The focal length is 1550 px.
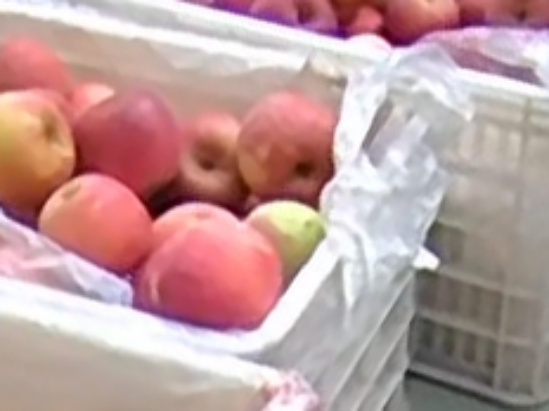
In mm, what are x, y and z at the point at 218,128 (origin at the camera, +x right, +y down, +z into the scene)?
(-39, -54, 1100)

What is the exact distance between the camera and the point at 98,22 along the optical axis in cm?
120.8

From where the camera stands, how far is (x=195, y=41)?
1196 millimetres

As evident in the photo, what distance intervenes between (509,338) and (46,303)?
49.4 cm

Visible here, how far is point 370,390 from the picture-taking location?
1.133m

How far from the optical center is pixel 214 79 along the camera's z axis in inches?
45.83

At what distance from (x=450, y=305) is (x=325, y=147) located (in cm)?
26.3

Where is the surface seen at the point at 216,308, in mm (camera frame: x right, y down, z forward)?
(-33, 58, 874)

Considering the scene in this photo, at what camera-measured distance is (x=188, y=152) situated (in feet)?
3.642

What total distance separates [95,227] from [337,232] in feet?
0.492

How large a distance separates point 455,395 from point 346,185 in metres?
0.356

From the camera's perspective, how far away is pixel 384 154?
100.4 cm

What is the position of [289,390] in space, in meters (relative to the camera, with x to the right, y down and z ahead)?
(0.008, 0.098, 0.820)

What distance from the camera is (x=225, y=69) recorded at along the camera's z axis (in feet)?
3.809

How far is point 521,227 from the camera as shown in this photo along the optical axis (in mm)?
1201

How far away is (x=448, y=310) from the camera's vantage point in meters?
1.254
